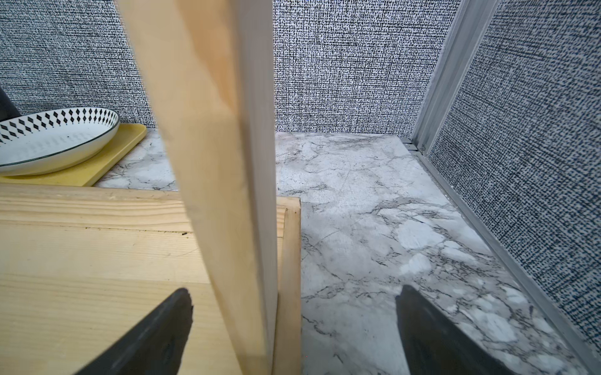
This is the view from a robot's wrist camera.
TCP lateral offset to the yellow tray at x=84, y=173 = Left by 0.322 metres
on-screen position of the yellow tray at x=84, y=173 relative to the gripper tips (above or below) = Above
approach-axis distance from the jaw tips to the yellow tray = 0.228 metres
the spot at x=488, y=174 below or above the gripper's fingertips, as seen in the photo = Above
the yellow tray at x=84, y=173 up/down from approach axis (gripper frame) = Down by 0.045 metres
